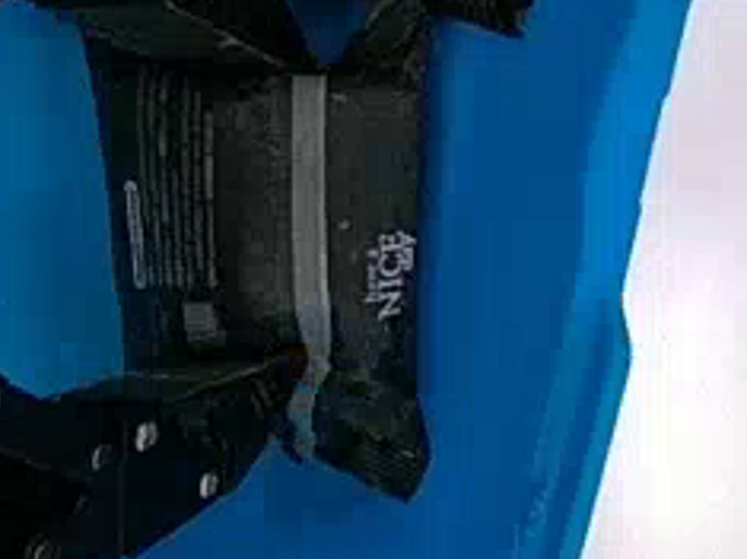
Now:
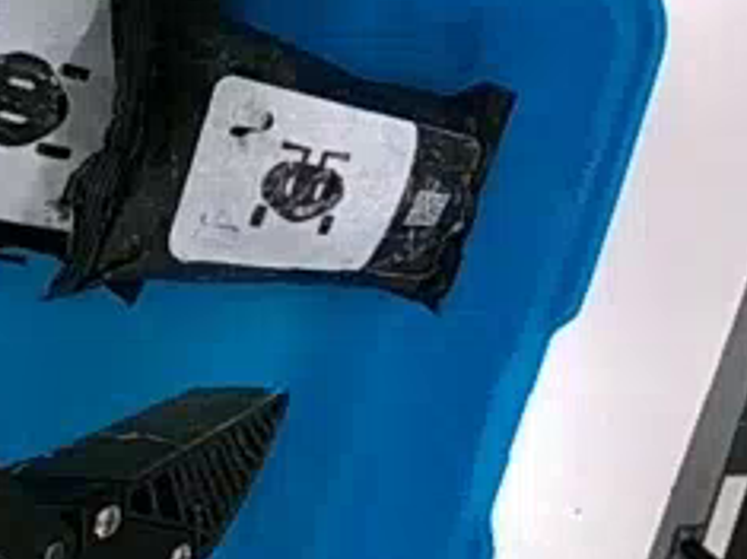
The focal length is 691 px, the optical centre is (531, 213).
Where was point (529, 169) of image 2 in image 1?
out of view
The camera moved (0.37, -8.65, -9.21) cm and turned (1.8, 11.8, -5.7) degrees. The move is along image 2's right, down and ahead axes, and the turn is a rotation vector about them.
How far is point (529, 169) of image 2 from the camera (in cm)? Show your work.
In image 1: out of view, so can't triangulate
Depth: about 24.5 cm
